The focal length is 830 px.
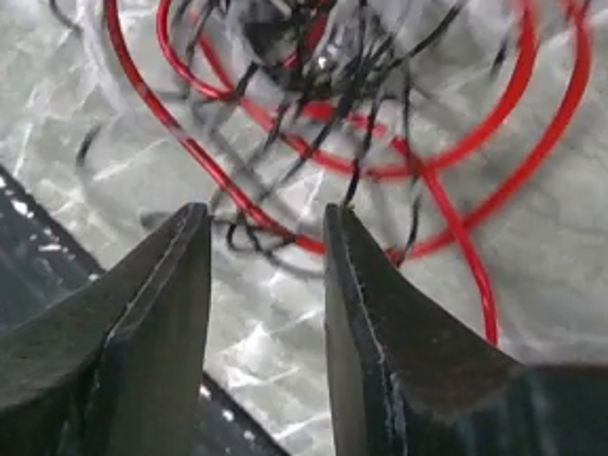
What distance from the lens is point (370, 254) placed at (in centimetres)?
11.7

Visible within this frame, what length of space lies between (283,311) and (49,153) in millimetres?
85

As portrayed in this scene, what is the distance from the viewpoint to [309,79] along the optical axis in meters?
0.200

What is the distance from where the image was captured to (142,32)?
0.724ft

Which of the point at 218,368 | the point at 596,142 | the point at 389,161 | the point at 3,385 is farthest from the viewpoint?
the point at 218,368

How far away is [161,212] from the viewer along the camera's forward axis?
0.759 ft

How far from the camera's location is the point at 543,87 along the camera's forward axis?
182 mm

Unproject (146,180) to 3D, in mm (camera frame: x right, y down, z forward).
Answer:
(-44, -13, 231)

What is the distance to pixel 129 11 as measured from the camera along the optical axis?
8.69 inches

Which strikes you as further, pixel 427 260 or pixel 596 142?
pixel 427 260

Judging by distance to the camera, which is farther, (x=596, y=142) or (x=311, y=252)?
(x=311, y=252)

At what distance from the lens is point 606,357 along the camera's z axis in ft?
0.626

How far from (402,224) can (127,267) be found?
0.103 m

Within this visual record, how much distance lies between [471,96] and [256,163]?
0.059m

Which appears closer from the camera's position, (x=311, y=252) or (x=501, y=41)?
(x=501, y=41)

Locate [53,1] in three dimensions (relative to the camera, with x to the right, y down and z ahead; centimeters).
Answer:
(-7.2, -6.5, 23.0)

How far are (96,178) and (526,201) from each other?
0.121 metres

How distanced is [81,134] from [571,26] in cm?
13.7

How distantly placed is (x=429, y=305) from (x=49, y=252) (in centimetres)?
17.6

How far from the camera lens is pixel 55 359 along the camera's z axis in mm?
82

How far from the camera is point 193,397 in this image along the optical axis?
0.131 m

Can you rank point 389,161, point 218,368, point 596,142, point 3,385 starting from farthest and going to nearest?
point 218,368
point 389,161
point 596,142
point 3,385

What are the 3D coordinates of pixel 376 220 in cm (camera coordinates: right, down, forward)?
(1.8, -0.2, 20.6)
